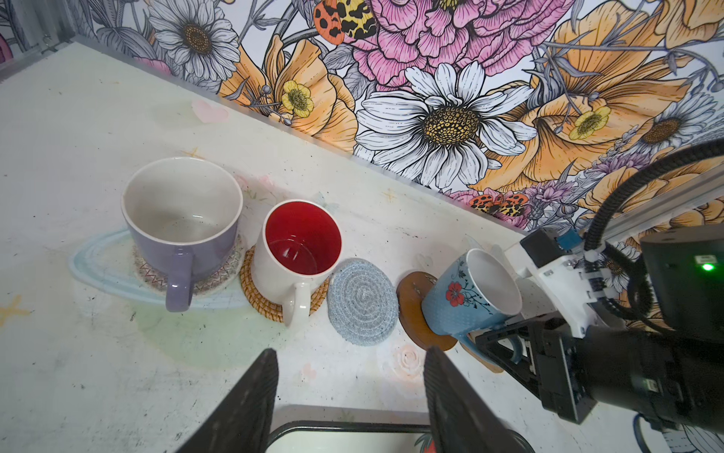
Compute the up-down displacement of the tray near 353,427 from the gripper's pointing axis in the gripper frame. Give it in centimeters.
down: 19.1
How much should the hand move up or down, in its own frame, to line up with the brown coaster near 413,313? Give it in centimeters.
down: 18.5
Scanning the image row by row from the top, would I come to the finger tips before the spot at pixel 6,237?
no
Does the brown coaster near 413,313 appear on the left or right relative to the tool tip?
right
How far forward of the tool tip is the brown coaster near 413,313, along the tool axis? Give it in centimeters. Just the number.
20.1
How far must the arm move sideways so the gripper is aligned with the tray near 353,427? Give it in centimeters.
right: 0.2
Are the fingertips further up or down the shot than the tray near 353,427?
up
